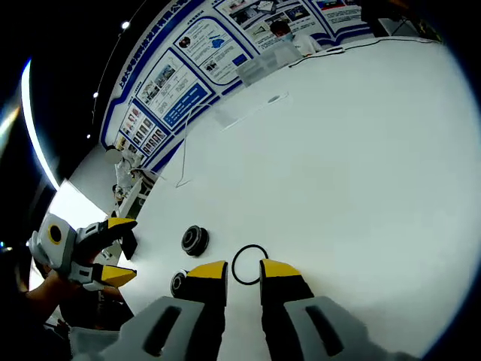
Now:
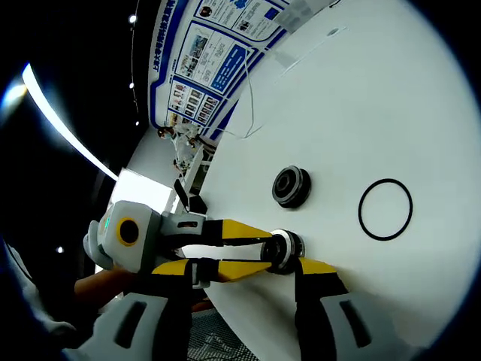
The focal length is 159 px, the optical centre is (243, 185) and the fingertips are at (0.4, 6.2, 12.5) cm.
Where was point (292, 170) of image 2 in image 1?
[195, 228]
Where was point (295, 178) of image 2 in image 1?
[196, 235]
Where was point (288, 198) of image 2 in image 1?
[190, 248]
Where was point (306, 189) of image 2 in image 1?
[203, 243]
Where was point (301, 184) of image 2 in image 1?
[199, 240]
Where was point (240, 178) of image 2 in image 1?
[164, 225]
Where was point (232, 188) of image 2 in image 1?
[158, 231]
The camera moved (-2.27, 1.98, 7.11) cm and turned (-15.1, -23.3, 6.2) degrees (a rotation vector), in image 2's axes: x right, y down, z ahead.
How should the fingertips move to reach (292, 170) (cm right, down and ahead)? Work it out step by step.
In image 1: (195, 228)
Lens distortion: too large to triangulate
Estimated depth: about 15.7 cm
Right of the camera: about 5.0 cm
Down from the camera: about -1.6 cm
From the fingertips = (right, down, depth) - fingertips = (5.0, -1.6, 15.7) - (0.4, 6.2, 12.5) = (4.6, -7.8, 3.2) cm
Between the fingers? no
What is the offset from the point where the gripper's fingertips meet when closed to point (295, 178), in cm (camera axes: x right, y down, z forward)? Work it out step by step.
In image 1: (196, 235)
Lens distortion: too large to triangulate
Estimated depth: about 15.0 cm
Right of the camera: about 5.1 cm
Down from the camera: about -0.7 cm
From the fingertips = (right, down, depth) - fingertips = (5.1, -0.7, 15.0) - (0.4, 6.2, 12.5) = (4.7, -6.9, 2.5) cm
Between the fingers? no
